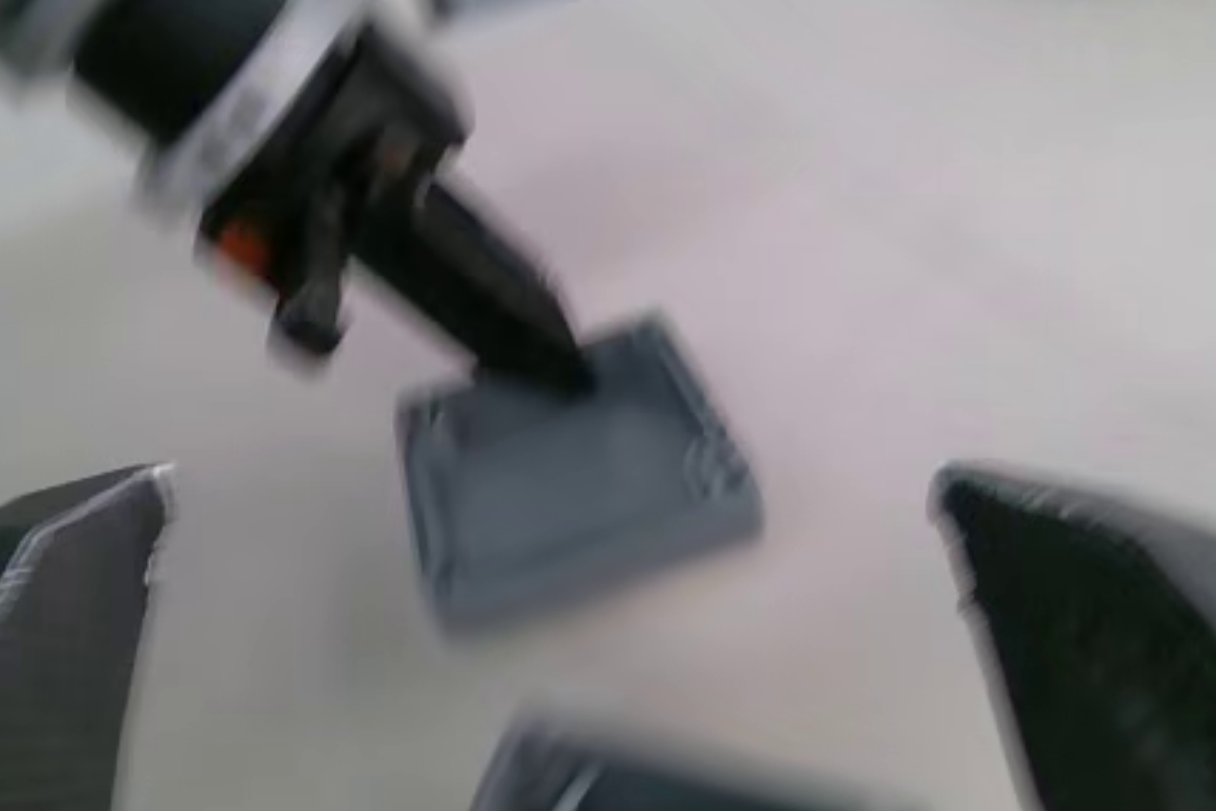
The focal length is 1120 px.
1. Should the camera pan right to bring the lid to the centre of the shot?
yes
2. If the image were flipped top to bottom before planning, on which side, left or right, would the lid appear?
right
